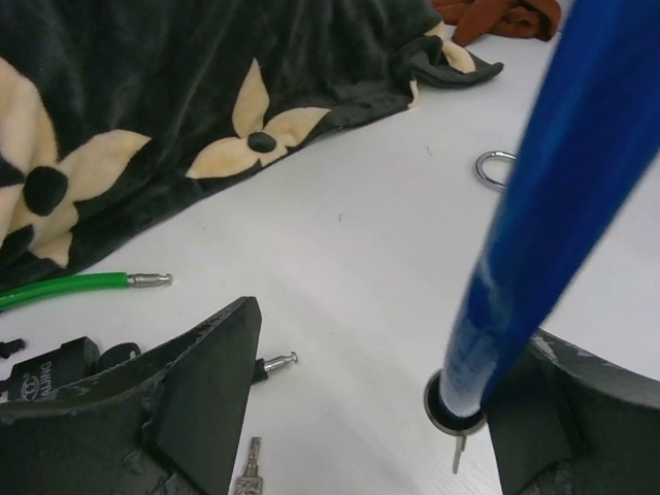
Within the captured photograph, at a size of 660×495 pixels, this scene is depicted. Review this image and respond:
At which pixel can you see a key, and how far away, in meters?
(457, 454), 0.284 meters

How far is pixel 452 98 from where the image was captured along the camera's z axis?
53.3 centimetres

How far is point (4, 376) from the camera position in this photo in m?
0.330

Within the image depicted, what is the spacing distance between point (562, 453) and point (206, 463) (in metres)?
0.076

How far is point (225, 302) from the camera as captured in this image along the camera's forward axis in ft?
1.198

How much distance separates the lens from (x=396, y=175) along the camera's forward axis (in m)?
0.451

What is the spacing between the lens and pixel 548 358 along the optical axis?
0.087 metres

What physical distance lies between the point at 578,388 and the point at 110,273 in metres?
0.371

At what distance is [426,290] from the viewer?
1.211 feet

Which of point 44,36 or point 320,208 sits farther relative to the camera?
point 320,208

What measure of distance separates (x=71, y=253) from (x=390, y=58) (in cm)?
40.0

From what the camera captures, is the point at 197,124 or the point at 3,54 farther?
the point at 197,124

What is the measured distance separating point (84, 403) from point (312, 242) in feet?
1.091

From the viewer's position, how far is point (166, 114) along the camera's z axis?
374 millimetres

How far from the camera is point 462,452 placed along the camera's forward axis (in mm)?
291

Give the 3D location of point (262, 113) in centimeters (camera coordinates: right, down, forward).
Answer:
(-6.7, -13.5, 45.7)

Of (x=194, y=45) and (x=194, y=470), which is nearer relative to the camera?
(x=194, y=470)

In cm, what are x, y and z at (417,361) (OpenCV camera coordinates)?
(6.6, 8.6, 33.1)
